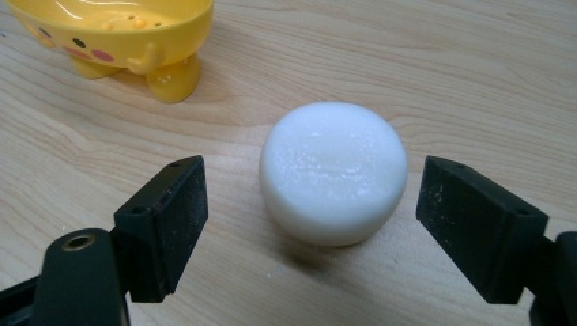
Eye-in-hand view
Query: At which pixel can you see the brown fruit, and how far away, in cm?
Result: brown fruit not found
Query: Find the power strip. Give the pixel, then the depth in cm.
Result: not in view
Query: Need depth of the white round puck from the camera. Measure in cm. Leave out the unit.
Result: 12.1
